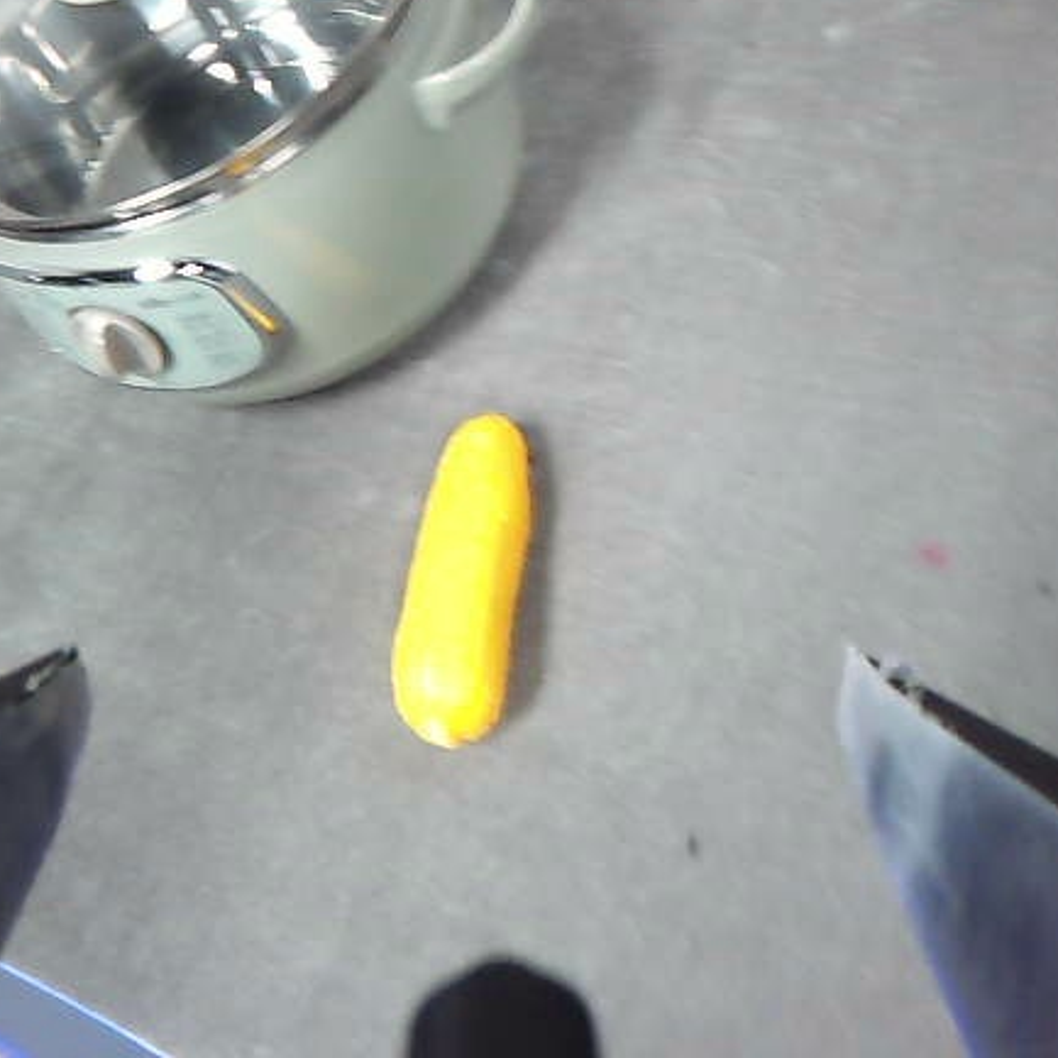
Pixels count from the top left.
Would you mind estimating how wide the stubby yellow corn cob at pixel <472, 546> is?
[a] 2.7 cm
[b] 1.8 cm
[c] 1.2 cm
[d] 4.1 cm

[d]

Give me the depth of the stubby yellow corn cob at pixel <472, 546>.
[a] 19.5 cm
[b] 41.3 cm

[b]

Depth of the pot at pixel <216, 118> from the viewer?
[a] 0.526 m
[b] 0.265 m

[a]

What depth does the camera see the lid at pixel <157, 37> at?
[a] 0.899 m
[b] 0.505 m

[b]

